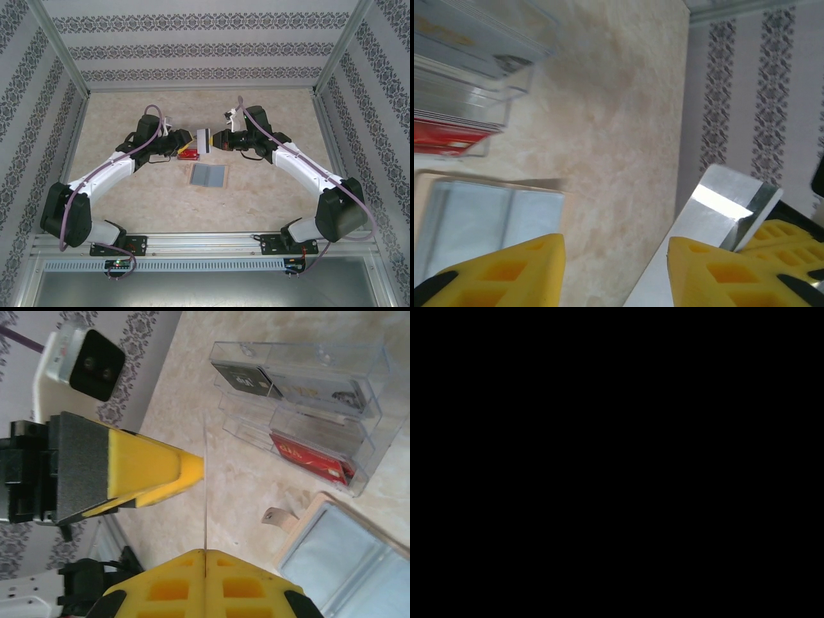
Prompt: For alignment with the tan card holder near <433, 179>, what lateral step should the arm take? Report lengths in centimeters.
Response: 14.5 cm left.

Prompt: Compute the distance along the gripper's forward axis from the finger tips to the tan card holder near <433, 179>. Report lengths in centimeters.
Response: About 9.9 cm.

